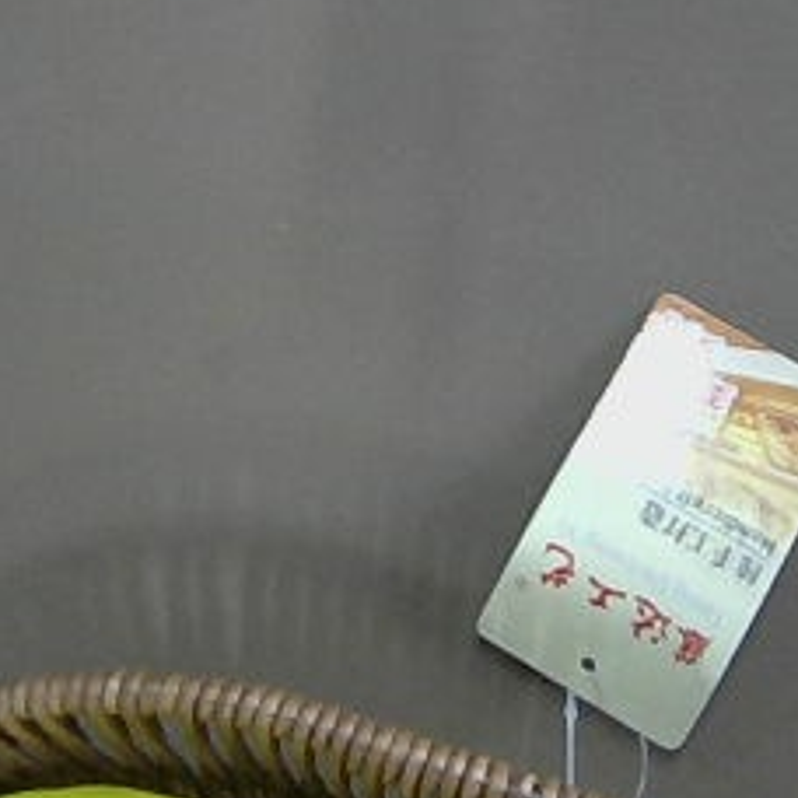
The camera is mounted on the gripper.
- Does the paper tag at pixel x=649, y=554 fall inside the right half of the frame?
- yes
- For the paper tag at pixel x=649, y=554 to come late in a sideways sweep across the picture, which side should the sweep start on, left or right?
- left
